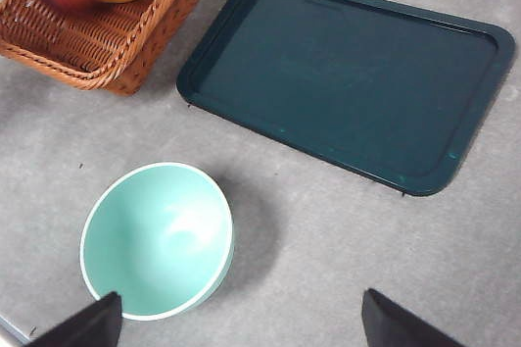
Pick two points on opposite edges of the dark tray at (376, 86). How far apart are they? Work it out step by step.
Actual size ≈ 26.8 cm
Edges: (218, 16), (478, 120)
Apparent size = √((478 - 218)² + (120 - 16)²) = 280 px
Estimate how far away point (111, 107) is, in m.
0.460
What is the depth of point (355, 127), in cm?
37.1
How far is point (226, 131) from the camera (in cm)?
41.0
